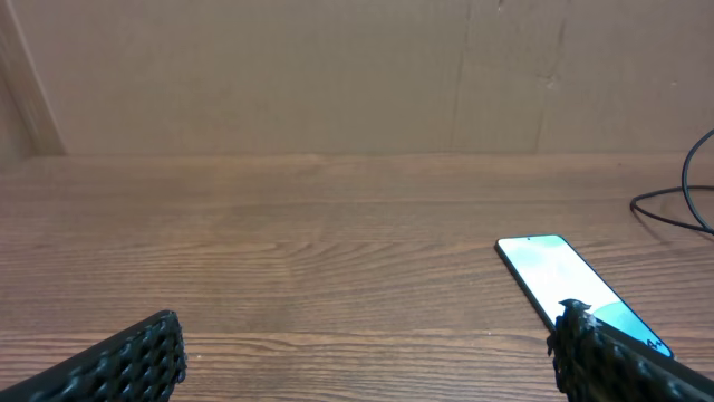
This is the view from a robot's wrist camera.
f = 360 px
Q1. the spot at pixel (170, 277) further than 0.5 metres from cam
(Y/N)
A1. N

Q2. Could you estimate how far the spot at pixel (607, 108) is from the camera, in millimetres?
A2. 585 millimetres

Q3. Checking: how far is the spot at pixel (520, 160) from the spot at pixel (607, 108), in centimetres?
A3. 16.3 centimetres

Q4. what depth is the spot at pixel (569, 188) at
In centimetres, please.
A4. 50.7 centimetres

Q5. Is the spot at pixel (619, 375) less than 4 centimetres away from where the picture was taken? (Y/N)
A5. N

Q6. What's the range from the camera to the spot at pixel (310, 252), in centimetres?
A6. 38.8 centimetres

